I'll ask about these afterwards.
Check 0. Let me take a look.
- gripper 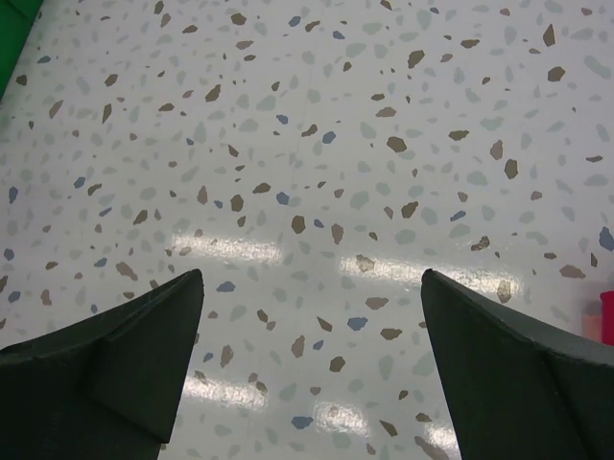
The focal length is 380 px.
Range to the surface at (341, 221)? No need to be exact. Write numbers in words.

thirty-eight centimetres

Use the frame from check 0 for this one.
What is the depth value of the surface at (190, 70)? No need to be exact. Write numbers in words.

forty-five centimetres

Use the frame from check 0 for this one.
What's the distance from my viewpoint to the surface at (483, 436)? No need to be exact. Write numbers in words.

ten centimetres

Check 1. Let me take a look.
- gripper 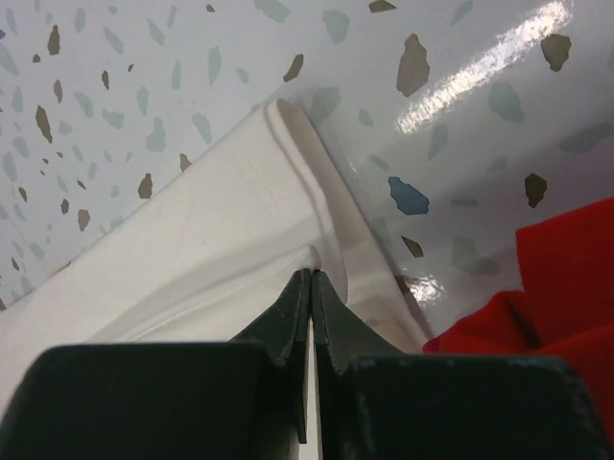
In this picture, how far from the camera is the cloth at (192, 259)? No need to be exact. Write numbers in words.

twenty-three centimetres

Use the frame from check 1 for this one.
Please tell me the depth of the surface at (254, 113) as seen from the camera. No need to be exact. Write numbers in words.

eighteen centimetres

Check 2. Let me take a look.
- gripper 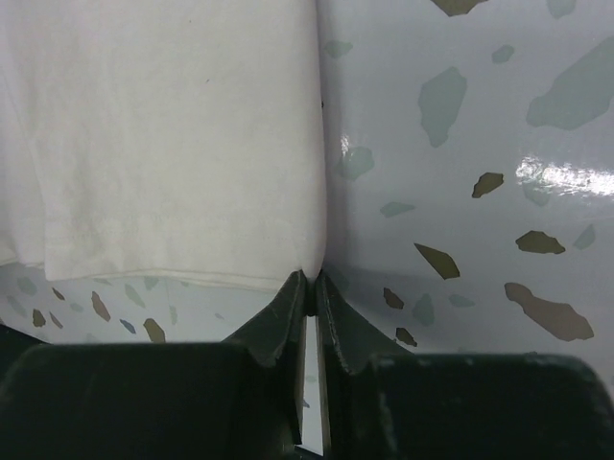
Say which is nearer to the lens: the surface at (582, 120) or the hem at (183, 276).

the surface at (582, 120)

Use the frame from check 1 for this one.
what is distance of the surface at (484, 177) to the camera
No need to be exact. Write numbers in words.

fifteen centimetres

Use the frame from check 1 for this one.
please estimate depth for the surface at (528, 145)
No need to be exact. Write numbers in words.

fourteen centimetres

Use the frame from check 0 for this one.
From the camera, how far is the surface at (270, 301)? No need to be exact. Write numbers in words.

thirty-seven centimetres

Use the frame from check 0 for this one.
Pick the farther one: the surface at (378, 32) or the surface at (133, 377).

the surface at (378, 32)

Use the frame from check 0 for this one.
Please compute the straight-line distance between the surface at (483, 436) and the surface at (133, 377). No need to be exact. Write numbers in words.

nine centimetres

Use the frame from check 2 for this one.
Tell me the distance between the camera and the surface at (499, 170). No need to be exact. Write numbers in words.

eleven centimetres

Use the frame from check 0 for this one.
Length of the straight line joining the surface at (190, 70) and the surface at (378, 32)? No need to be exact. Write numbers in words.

twenty-two centimetres

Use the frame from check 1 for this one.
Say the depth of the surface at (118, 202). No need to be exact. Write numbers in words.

twenty-five centimetres

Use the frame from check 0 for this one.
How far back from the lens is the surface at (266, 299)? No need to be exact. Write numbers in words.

thirty-seven centimetres

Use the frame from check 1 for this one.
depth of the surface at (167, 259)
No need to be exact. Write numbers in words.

twenty-four centimetres

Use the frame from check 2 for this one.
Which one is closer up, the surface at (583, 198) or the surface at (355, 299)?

the surface at (583, 198)

